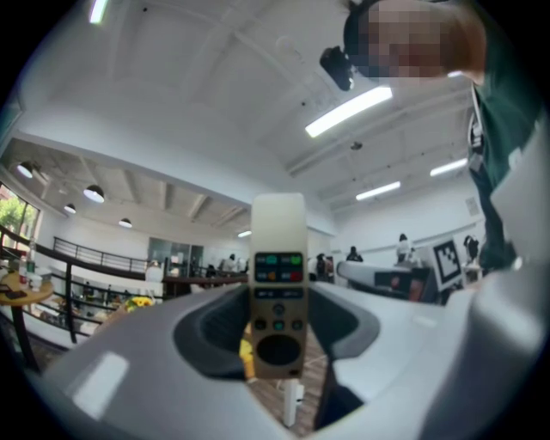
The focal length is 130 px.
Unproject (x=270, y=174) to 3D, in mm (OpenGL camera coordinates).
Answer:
(-102, 973, -2667)

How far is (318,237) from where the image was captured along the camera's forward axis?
5.29m

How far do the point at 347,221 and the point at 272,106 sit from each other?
4418mm

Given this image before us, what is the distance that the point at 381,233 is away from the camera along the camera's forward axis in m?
3.65

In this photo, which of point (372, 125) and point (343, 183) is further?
point (343, 183)

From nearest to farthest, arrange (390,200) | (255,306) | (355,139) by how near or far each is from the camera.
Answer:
(255,306), (355,139), (390,200)

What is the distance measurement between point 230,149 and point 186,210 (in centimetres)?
466.5

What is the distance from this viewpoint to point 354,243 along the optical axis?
4226 millimetres

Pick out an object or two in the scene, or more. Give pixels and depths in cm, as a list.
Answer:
- beige remote [277, 296]: 9.9 cm

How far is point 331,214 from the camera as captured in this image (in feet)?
15.58

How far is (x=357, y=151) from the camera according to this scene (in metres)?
2.58

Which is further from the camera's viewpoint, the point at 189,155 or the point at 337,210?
the point at 337,210

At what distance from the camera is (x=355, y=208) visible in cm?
443.7

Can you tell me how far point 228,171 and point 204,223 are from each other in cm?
554.6

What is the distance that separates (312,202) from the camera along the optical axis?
12.349ft

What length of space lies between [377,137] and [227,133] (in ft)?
10.24

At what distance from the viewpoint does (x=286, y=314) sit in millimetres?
97

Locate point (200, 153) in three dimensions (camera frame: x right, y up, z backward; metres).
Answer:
(-1.103, 0.996, -1.639)
